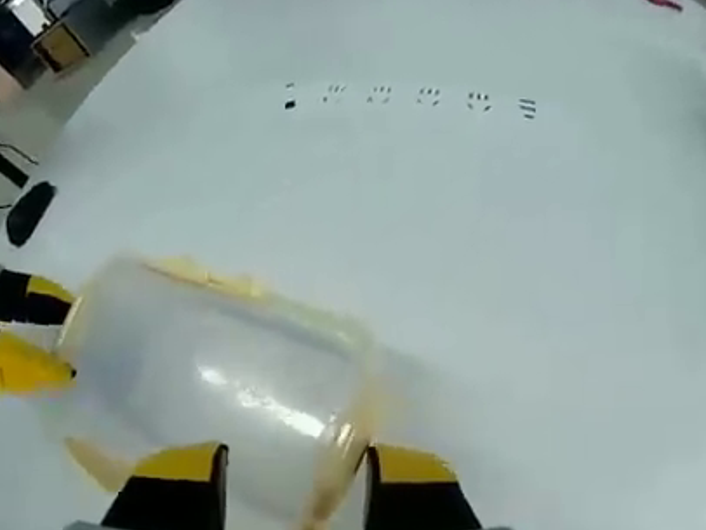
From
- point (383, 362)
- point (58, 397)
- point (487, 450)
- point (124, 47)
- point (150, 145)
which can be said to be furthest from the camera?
point (124, 47)

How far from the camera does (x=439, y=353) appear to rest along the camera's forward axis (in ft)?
0.63

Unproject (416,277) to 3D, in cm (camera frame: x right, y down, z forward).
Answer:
(3.8, 0.7, 21.6)

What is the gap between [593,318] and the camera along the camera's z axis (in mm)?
180

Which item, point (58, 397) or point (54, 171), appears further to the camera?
point (54, 171)

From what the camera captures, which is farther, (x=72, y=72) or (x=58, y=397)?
(x=72, y=72)

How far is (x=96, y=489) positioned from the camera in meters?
0.18

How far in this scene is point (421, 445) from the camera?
0.568 feet

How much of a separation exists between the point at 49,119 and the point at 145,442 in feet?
10.99

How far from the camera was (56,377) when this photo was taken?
12.9 centimetres

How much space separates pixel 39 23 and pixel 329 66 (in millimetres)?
5146

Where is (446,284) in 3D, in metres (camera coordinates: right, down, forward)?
(0.055, 0.011, 0.210)

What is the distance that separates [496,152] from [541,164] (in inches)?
1.37

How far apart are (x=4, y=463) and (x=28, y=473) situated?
0.193 feet

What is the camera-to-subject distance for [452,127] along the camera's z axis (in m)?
0.26

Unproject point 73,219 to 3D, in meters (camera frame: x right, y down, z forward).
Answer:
(-0.317, -0.054, 0.331)

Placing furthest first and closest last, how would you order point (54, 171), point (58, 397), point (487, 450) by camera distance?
point (54, 171) > point (58, 397) > point (487, 450)

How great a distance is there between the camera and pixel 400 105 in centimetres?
28.4

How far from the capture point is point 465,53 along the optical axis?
0.993ft

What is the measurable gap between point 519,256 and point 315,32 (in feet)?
1.15

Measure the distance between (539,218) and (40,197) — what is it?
557 millimetres

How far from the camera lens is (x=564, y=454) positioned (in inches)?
6.01

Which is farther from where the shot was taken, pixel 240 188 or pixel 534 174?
pixel 240 188
